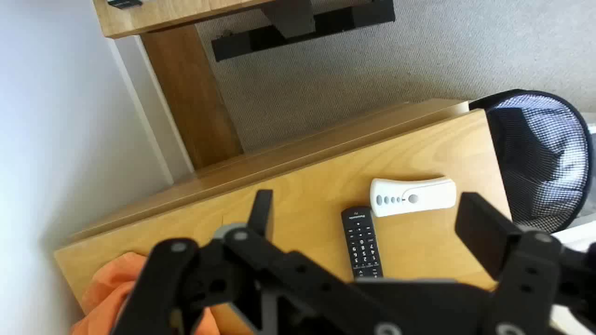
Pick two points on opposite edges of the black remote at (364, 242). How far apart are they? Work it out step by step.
Physical size ≈ 4.8 cm
Edge pixels: (347, 245), (376, 240)
Size in pixels = √((376 − 347)² + (245 − 240)²) = 29 px
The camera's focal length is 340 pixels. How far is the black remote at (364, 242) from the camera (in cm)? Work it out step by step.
Distance = focal length × physical size / size in pixels = 340 × 4.8 / 29 = 56.3 cm
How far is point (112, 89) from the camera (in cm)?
108.1
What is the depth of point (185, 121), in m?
1.38
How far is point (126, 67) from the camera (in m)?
1.20
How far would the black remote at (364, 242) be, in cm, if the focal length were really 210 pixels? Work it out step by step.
Distance = focal length × physical size / size in pixels = 210 × 4.8 / 29 = 34.8 cm
